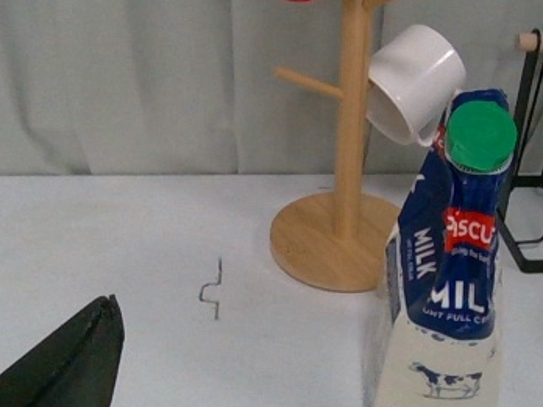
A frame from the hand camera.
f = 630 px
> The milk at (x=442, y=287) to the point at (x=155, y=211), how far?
About 35.1 cm.
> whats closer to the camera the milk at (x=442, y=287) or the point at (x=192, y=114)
The milk at (x=442, y=287).
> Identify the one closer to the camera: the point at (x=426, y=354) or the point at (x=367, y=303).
The point at (x=426, y=354).
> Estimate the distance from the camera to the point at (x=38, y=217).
About 57.4 cm.
